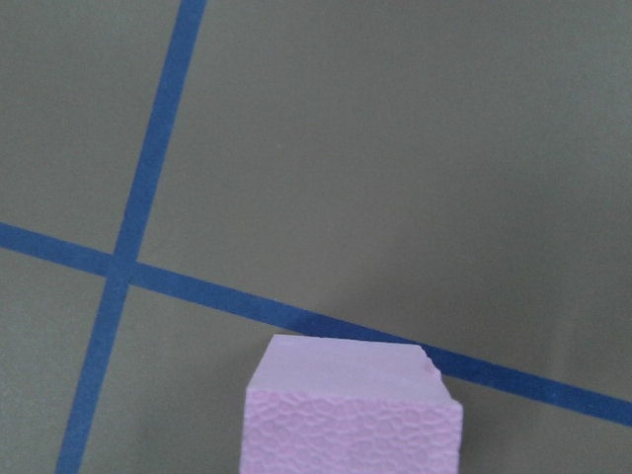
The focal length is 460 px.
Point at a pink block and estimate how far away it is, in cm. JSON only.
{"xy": [337, 405], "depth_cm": 12.5}
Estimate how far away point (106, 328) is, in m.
0.19
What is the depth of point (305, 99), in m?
0.18
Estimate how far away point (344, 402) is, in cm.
12.5
